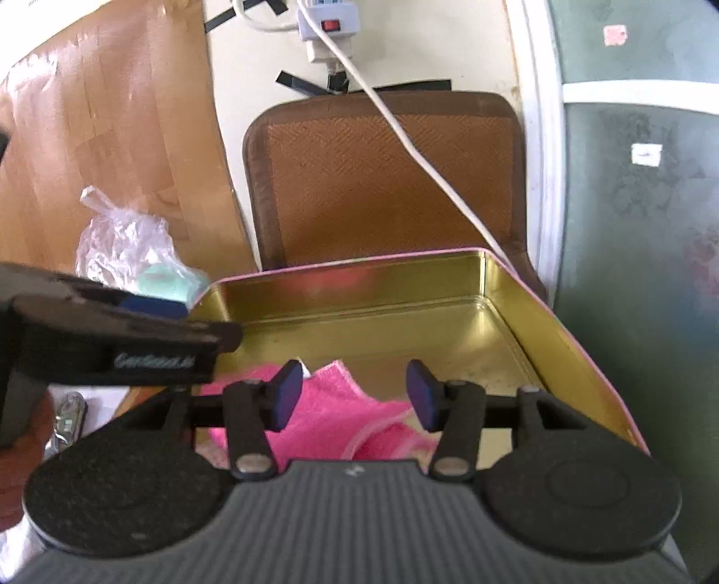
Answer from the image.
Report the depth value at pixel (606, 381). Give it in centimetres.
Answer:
Around 13.8 centimetres.
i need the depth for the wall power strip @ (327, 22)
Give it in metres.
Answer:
Around 0.264 metres.
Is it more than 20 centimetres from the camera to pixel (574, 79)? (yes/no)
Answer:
Yes.
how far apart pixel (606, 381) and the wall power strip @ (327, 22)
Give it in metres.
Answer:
Around 0.387 metres.
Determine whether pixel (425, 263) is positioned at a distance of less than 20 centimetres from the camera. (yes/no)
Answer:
No.
